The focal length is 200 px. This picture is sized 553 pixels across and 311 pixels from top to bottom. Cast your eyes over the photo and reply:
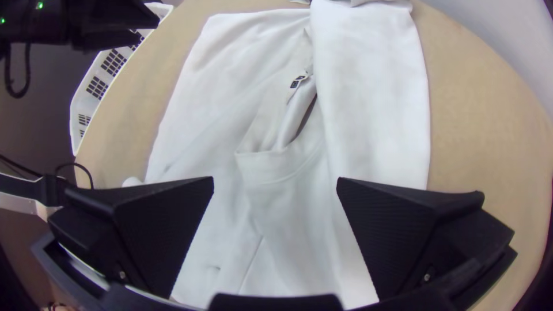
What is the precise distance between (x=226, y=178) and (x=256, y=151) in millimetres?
44

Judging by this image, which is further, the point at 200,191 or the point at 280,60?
the point at 280,60

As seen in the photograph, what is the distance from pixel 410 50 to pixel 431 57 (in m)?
0.04

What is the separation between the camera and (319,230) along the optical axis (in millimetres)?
163

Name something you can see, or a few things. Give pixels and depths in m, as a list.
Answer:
- collar (276, 163): 0.195 m

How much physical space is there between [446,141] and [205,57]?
1.127 ft

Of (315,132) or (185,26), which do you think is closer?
(315,132)

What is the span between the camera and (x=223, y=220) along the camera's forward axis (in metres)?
0.19

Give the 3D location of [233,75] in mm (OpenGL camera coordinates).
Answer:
(-58, 75, -250)

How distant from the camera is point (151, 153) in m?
0.24

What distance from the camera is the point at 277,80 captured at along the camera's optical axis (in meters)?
0.23

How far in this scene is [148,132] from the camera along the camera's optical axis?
0.26 metres

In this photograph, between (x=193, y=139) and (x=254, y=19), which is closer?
(x=193, y=139)

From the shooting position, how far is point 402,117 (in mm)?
175

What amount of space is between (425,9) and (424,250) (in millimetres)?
370

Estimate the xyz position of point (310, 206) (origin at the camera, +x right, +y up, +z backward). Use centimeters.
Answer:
(3.1, -6.9, -17.3)

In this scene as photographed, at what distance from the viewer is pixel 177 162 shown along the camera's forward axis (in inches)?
8.83

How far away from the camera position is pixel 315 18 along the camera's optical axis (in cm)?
20.3
